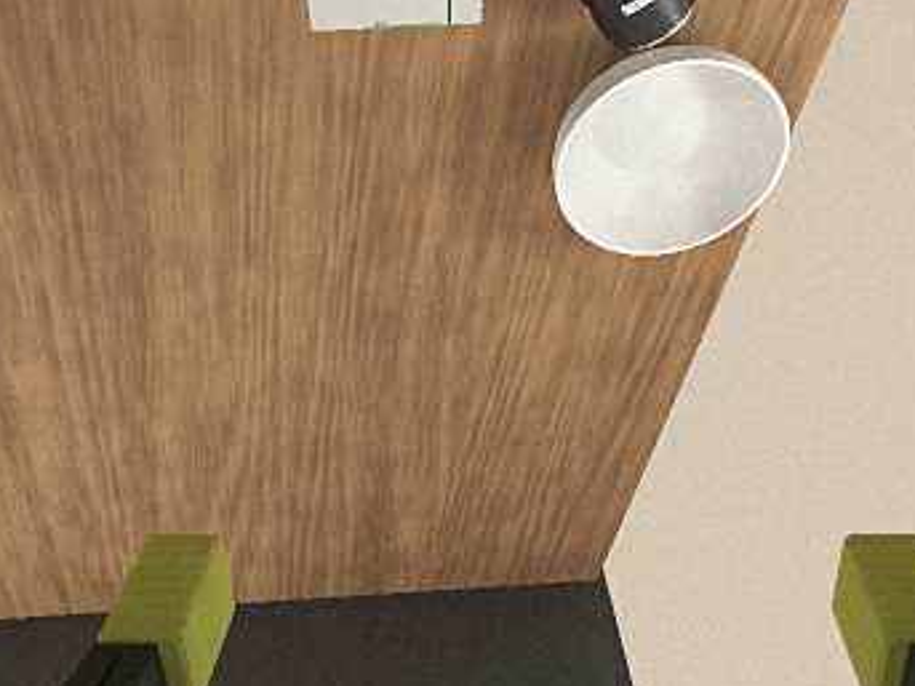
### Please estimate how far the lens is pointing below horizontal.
42 deg.

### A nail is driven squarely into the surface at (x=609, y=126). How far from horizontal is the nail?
90 deg.

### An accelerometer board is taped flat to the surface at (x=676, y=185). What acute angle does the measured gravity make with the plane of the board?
54 deg.

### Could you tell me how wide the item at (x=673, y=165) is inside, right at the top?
0.163 m.

